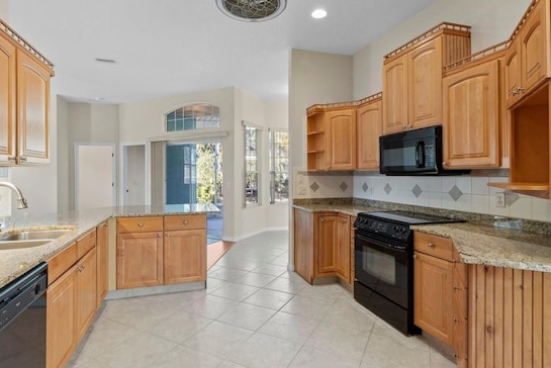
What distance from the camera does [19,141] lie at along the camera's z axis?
1.97 meters

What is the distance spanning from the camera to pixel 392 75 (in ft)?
9.56

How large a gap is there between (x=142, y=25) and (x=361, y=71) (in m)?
2.76

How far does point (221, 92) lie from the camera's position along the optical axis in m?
5.87

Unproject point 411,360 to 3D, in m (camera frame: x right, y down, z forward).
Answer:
(0.94, 1.21, 2.13)

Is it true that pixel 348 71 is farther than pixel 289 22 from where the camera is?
Yes

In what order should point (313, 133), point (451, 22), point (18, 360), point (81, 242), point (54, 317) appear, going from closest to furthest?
1. point (18, 360)
2. point (54, 317)
3. point (81, 242)
4. point (451, 22)
5. point (313, 133)

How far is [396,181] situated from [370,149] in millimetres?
466

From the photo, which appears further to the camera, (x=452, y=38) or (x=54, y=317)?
(x=452, y=38)

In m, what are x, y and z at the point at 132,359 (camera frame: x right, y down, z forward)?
(-1.00, 1.22, 2.12)

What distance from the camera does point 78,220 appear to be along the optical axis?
105 inches

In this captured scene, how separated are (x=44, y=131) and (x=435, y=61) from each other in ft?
10.4

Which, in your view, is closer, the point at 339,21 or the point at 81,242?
the point at 81,242

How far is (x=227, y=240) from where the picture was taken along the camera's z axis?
5.87 m

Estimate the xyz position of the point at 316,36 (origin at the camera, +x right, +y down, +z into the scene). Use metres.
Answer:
(0.50, -1.78, 3.66)

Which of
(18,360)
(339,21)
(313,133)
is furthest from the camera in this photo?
(313,133)

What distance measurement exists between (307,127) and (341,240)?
4.94 feet

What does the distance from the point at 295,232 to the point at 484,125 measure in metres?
2.44

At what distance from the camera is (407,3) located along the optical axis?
2.96 m

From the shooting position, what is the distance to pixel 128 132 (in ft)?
22.3

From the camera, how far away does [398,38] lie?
341 centimetres

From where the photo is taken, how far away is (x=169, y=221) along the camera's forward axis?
321 centimetres

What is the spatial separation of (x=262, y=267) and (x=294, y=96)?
2.38 metres
